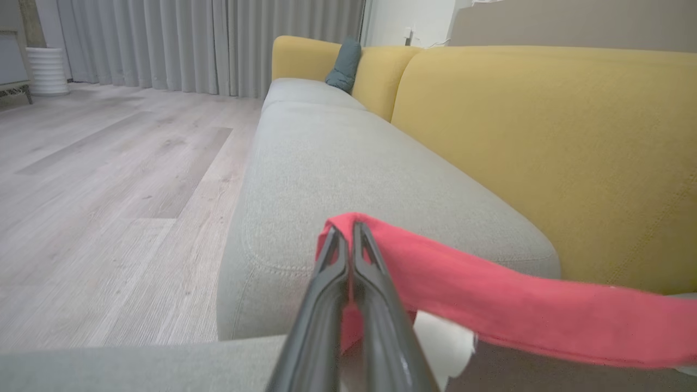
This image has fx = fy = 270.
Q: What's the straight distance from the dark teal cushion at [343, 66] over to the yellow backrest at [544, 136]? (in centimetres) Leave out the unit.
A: 179.6
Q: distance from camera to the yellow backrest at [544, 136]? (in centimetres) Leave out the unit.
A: 54.6
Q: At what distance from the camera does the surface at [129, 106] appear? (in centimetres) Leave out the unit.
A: 211.0
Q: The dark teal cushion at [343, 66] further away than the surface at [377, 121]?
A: yes
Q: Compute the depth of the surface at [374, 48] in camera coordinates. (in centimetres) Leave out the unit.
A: 172.0
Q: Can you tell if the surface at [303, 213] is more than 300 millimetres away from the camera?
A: yes
